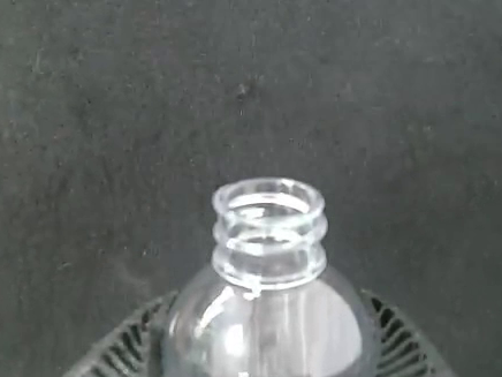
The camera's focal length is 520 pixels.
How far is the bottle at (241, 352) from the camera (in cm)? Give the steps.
Physical span ≈ 4.3 cm
Edges: (164, 352), (369, 352)
Span in pixels = 369 − 164 = 205 px
Depth = focal length × physical span ÷ span in pixels = 520 × 4.3 ÷ 205 = 10.9 cm
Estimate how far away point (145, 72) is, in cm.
24.2
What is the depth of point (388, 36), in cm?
24.4
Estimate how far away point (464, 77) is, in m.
0.24
